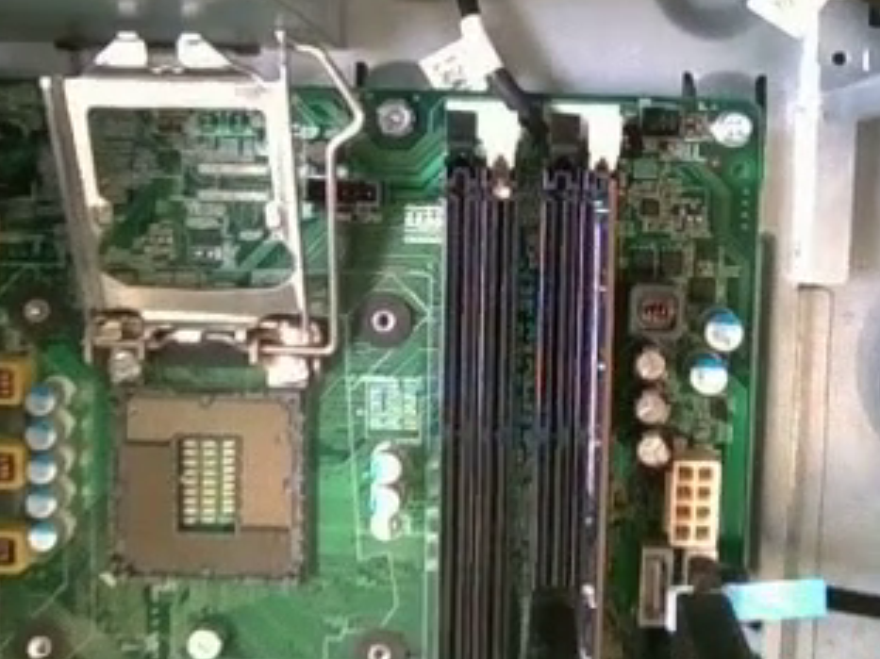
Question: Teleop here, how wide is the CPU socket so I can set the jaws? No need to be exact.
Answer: roughly 4 centimetres

